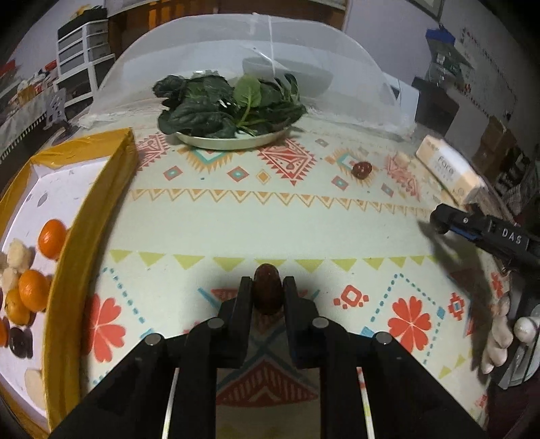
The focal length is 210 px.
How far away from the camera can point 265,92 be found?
0.682 ft

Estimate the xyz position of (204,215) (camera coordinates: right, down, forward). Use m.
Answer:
(-0.054, -0.011, 0.170)

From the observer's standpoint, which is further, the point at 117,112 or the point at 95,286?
the point at 117,112

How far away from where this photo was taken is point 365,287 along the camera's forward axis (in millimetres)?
148

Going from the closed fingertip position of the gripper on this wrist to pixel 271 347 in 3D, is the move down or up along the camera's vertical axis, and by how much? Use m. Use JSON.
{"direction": "down", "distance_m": 0.040}

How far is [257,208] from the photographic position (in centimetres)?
18.3

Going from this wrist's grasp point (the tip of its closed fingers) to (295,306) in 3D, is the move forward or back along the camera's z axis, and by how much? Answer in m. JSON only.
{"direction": "back", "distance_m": 0.039}

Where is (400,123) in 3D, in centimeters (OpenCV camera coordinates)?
(26.5, -21.2, 31.2)

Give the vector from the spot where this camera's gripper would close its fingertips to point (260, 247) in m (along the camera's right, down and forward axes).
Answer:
(-0.006, -0.021, 0.029)

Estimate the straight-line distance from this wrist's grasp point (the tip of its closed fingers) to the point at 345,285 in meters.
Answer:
0.063

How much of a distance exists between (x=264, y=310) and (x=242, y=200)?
10.3cm

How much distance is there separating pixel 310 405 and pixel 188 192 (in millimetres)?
200

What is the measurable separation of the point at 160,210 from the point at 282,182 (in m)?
0.123

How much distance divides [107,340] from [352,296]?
184mm

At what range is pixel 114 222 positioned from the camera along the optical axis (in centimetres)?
15.3

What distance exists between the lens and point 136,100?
297 mm

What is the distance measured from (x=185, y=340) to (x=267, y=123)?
0.226 meters

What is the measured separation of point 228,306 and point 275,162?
177 millimetres

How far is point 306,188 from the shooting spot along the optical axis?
0.681 feet

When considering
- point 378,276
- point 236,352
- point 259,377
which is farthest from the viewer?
point 378,276

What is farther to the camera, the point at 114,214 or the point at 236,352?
the point at 114,214

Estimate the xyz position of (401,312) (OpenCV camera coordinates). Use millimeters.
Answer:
(111, 70, 137)

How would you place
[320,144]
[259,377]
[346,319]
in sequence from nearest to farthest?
[259,377], [346,319], [320,144]

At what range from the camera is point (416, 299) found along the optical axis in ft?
0.475

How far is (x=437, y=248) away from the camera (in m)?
0.185

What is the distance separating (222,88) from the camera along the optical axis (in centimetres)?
20.2

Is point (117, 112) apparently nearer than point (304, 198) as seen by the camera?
No
